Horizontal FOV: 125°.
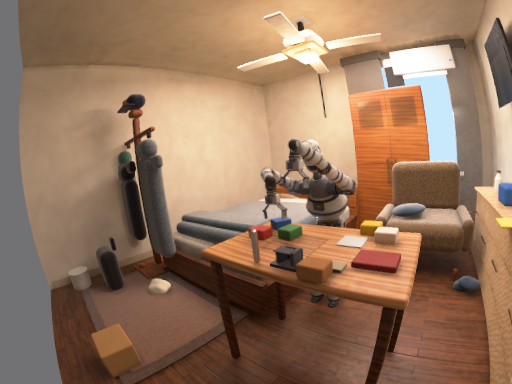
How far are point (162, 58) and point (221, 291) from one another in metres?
3.348

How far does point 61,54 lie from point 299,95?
4426 millimetres

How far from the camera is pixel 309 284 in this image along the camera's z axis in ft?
2.499

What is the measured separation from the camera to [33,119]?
1938 millimetres

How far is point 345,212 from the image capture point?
9.970 ft

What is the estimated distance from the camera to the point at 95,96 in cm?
258.4

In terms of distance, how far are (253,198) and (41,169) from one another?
401.4 centimetres

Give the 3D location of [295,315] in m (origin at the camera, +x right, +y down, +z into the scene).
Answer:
(0.320, 1.001, 1.705)

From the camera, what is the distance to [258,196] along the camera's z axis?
16.984 ft

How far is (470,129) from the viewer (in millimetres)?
2396

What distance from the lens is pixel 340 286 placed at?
0.700 meters

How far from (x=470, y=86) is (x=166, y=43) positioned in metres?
4.471

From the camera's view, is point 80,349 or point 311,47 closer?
point 80,349

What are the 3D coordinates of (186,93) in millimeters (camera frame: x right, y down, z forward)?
(-1218, -1726, 3744)

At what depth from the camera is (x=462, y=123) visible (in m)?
2.470

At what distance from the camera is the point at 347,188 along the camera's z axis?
4.778 feet

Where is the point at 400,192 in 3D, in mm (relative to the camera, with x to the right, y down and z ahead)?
(1668, 6, 2357)

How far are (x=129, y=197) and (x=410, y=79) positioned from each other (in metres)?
4.583

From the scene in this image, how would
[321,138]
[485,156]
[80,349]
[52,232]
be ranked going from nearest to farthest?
[80,349] → [52,232] → [485,156] → [321,138]

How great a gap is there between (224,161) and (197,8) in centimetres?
287.1

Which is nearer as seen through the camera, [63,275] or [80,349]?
[80,349]

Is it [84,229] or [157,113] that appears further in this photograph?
[157,113]

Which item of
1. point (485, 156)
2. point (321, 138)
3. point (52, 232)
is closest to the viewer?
point (52, 232)
